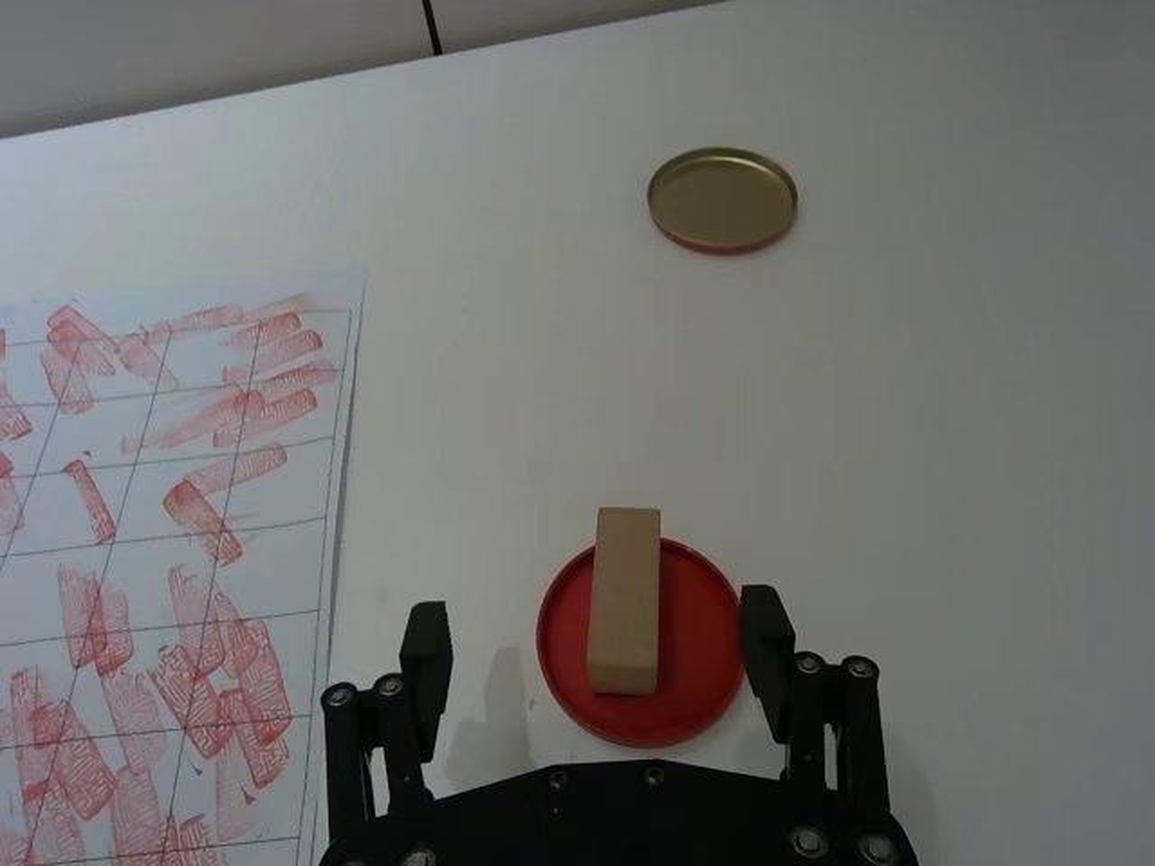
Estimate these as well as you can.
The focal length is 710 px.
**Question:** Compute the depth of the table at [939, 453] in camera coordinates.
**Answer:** Estimated at 24.9 centimeters.

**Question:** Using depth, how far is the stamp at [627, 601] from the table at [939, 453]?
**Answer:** Straight line: 13.2 centimeters.

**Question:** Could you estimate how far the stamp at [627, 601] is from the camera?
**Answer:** The camera is 19.4 centimeters from the stamp at [627, 601].

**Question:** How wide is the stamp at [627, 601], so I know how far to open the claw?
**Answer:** The stamp at [627, 601]: about 1.9 centimeters.

